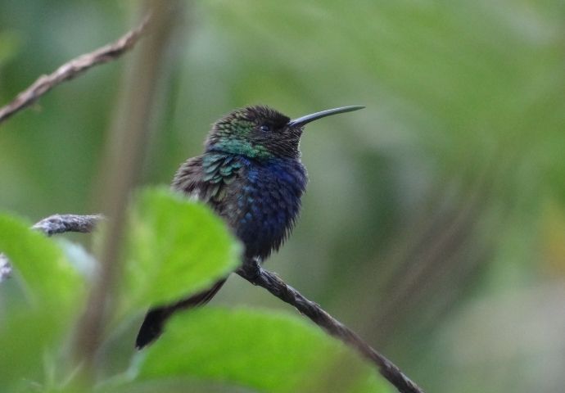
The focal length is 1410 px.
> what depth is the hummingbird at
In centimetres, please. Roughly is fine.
Approximately 39 centimetres
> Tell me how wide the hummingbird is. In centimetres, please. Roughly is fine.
Approximately 3 centimetres
